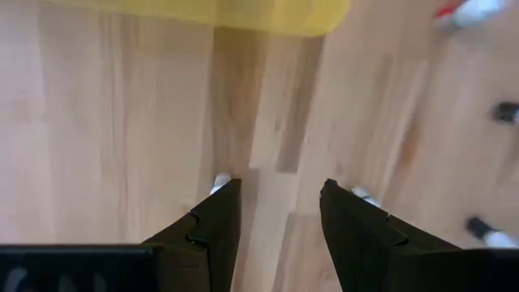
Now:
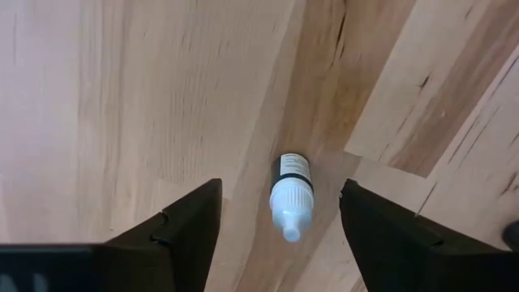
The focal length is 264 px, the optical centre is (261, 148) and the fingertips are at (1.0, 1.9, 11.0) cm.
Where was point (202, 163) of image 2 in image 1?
[175, 189]
